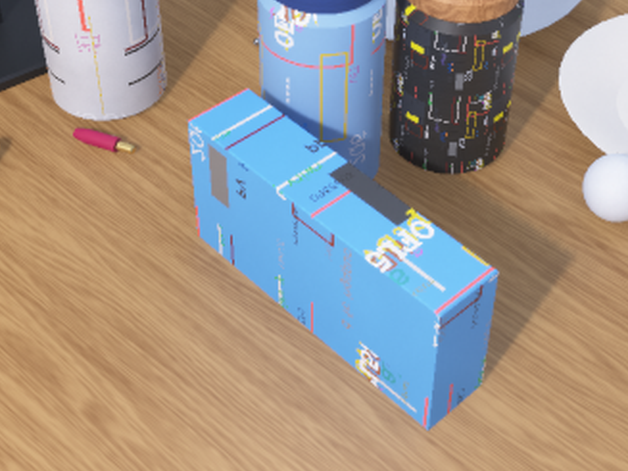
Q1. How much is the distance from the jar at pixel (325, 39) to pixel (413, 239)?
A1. 12.0 cm or so.

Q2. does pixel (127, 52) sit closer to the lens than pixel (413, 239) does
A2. No.

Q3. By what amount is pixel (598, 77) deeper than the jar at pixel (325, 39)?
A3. It's 15.5 cm farther away.

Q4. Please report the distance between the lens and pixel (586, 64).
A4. Its depth is about 76.7 cm.

